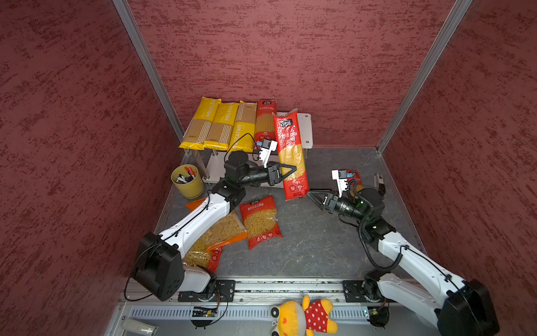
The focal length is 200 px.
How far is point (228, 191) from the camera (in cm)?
58.7
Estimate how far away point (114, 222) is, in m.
0.709
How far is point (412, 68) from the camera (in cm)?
89.8
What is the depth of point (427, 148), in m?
0.895
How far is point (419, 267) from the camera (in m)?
0.477
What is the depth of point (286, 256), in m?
0.838
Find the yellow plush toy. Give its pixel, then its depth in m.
(294, 317), 0.642 m
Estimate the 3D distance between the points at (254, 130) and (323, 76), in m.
0.419
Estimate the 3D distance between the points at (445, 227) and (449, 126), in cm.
39.3
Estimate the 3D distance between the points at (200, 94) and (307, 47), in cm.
54.3
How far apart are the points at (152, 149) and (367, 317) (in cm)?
109.8
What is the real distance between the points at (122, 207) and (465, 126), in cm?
127.1
